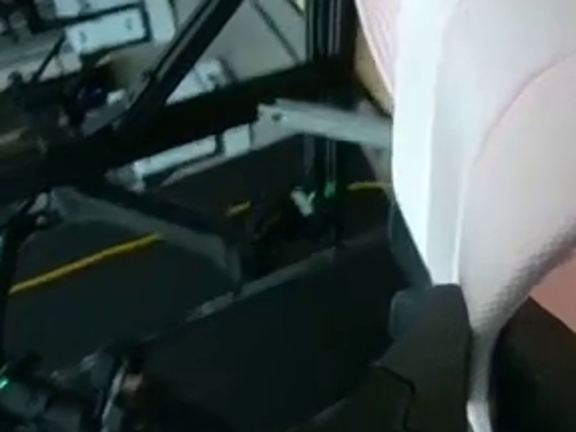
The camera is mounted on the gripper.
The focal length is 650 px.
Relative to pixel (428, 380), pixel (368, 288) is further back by 267.2 cm.
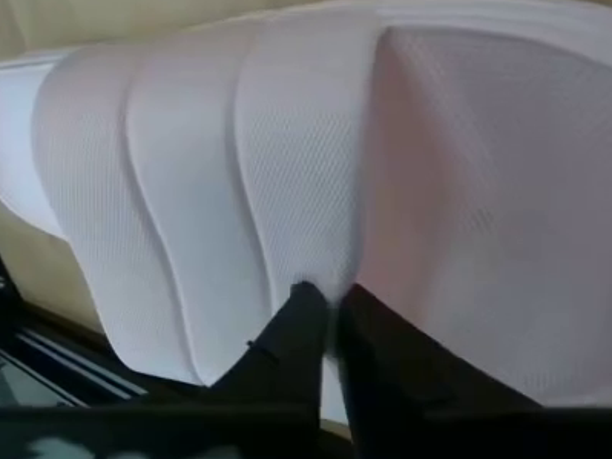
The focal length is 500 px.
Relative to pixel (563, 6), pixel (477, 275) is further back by 3.3 cm.
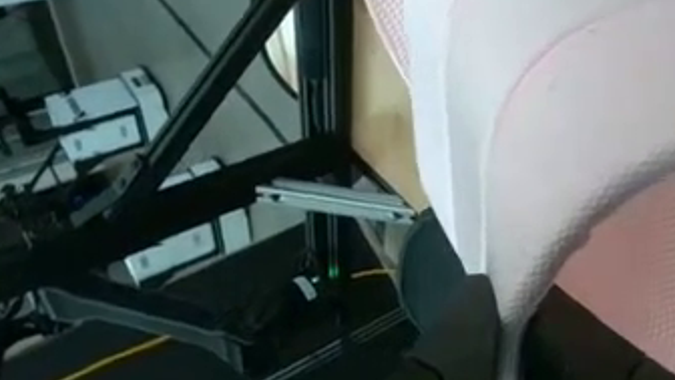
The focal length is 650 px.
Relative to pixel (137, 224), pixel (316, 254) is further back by 25.6 cm.
